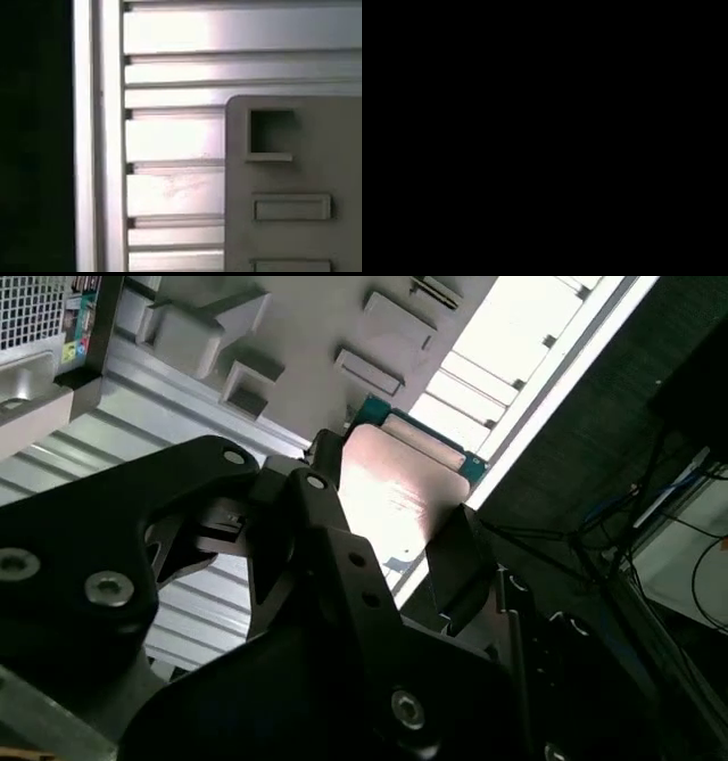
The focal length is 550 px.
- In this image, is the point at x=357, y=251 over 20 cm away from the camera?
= Yes.
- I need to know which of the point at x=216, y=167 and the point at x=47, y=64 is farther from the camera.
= point at x=47, y=64
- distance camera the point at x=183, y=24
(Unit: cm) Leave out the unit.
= 41.1
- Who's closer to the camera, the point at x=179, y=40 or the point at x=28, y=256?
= point at x=179, y=40
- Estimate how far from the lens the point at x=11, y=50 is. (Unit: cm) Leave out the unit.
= 132.2
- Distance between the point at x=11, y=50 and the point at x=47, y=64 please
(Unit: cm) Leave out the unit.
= 8.8
